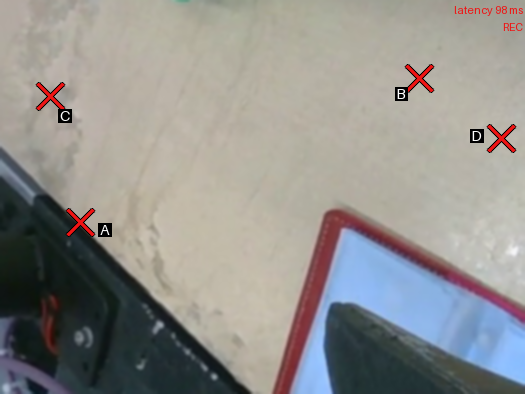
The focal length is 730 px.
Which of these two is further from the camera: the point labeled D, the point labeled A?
The point labeled A.

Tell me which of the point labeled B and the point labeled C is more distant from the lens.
The point labeled C.

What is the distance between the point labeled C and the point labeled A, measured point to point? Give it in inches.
3.7 inches.

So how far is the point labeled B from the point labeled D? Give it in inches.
1.5 inches.

